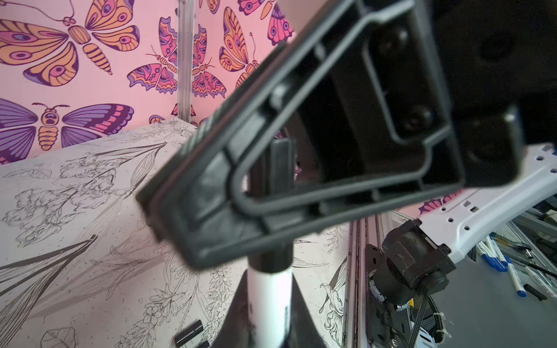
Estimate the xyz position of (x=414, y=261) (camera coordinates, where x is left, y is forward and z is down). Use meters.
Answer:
(-0.221, 0.292, 0.128)

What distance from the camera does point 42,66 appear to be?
40.5 centimetres

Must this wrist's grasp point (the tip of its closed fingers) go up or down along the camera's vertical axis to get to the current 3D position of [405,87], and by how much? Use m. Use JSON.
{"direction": "up", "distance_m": 0.072}

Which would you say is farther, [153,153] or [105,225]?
[153,153]

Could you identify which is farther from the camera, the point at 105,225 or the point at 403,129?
the point at 105,225

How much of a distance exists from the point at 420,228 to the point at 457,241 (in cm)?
4.2

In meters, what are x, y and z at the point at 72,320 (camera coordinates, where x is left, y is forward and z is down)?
(0.242, 0.244, 0.176)

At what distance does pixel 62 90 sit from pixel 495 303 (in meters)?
1.058

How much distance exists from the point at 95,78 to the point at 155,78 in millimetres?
176

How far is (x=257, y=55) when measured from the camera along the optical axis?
0.603m

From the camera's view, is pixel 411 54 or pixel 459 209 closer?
pixel 411 54

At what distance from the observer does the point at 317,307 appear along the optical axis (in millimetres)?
331

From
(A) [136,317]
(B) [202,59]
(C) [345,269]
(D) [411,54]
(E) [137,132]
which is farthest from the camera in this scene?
(B) [202,59]

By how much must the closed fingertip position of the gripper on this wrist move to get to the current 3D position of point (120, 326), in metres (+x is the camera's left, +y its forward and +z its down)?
(0.187, 0.156, 0.137)

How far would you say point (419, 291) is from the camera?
0.980 feet

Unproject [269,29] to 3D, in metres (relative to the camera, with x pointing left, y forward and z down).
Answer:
(-0.006, 0.561, -0.375)

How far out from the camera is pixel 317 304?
1.098ft

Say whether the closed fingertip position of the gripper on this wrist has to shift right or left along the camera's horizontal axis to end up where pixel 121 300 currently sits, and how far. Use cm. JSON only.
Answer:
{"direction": "left", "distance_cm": 20.1}

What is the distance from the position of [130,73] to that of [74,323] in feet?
1.861

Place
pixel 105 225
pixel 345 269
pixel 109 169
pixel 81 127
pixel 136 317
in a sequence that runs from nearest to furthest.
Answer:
pixel 136 317
pixel 105 225
pixel 345 269
pixel 109 169
pixel 81 127

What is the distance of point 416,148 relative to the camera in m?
0.053

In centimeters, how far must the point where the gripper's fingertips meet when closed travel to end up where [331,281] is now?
34.2

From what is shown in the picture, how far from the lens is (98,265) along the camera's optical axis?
298 mm

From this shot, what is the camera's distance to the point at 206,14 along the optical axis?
2.029ft

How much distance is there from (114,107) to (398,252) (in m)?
0.751

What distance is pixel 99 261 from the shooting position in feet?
0.992

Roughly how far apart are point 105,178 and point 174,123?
0.332 m
